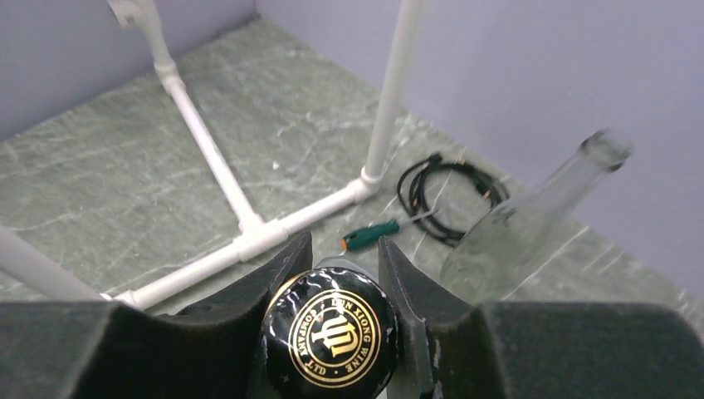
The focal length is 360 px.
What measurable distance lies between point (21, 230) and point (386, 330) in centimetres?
60.0

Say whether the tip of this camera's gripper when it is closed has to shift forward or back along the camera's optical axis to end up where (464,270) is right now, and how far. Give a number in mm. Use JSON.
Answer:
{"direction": "forward", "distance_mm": 299}

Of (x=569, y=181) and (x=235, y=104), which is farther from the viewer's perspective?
(x=235, y=104)

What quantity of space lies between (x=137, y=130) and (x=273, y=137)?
220 millimetres

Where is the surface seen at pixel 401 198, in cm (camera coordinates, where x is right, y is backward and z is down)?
(6.8, -57.7, 0.1)

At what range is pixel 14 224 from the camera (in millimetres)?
476

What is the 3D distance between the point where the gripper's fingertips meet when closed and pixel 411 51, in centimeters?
27.8

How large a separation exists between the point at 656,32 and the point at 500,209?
27.7 centimetres

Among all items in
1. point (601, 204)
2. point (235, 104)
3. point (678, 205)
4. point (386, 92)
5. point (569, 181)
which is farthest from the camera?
point (235, 104)

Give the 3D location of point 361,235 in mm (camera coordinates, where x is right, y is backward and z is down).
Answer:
(4, -509, 53)

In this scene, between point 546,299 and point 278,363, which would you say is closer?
point 278,363

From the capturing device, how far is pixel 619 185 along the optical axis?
530 millimetres

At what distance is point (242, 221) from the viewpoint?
0.49 m

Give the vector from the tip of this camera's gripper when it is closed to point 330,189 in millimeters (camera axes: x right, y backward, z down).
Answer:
(-38, -423, -31)

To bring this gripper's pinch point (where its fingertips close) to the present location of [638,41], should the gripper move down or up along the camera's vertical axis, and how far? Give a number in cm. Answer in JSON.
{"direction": "up", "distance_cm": 20.3}

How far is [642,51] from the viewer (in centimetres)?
42.2

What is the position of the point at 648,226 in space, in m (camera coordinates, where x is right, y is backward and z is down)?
(0.438, -0.537, 0.043)

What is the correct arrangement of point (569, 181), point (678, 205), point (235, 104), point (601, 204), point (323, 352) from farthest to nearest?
point (235, 104) → point (601, 204) → point (678, 205) → point (569, 181) → point (323, 352)

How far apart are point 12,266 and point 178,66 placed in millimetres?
506

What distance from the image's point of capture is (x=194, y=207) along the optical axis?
52.4cm

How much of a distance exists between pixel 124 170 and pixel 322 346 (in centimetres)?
58.4

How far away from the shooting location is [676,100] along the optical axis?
0.43 m

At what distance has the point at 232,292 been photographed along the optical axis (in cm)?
8.8

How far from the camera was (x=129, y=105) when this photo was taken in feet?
2.01

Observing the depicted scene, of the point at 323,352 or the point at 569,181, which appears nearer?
the point at 323,352

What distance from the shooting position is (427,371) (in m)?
0.06

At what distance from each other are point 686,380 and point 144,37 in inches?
31.25
